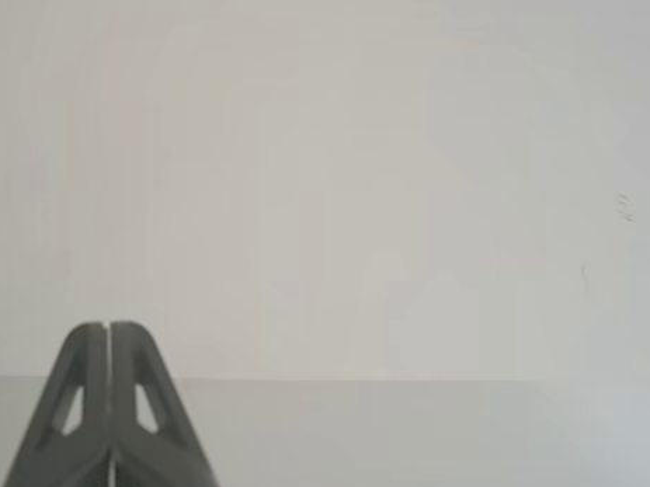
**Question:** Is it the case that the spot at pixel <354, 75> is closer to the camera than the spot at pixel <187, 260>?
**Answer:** Yes.

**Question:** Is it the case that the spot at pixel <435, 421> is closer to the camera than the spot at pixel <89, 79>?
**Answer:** No.

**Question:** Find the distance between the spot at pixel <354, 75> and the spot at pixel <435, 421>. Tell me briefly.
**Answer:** Between the spot at pixel <354, 75> and the spot at pixel <435, 421>, the distance is 0.428 metres.

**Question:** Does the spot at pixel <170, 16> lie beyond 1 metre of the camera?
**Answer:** No.

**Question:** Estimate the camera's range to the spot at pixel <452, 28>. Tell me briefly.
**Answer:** In this image, the depth of the spot at pixel <452, 28> is roughly 0.556 metres.

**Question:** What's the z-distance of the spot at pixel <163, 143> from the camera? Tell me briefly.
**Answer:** Relative to the camera, the spot at pixel <163, 143> sits at a depth of 0.590 metres.

